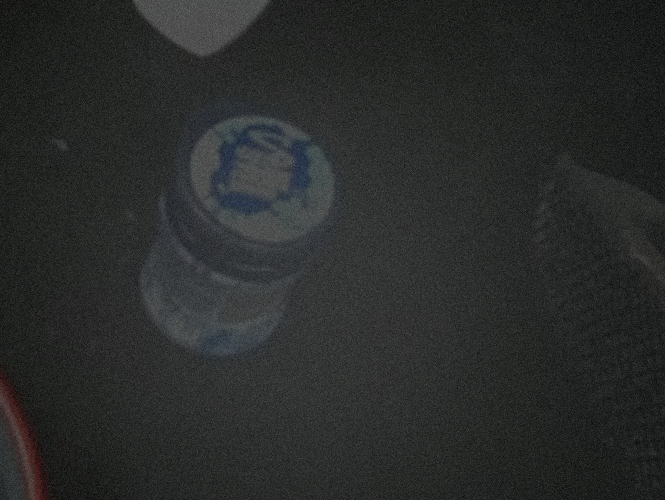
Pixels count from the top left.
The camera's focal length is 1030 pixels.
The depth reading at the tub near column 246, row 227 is 27.7cm.
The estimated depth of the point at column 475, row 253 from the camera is 38.9cm.
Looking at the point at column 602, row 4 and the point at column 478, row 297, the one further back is the point at column 602, row 4.
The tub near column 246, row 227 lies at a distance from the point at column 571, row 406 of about 15.1cm.
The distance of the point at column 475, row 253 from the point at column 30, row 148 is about 16.3cm.
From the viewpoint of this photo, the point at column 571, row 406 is 37.3cm away.
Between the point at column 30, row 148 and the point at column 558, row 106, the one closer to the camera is the point at column 30, row 148.
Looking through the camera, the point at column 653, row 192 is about 42.2cm away.
